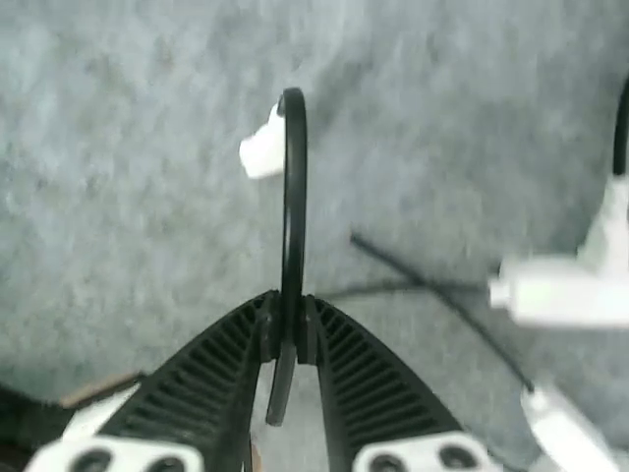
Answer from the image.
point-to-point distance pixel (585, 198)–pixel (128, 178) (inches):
8.0
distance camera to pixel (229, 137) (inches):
7.5
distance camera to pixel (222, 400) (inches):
3.5
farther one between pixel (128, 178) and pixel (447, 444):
pixel (128, 178)
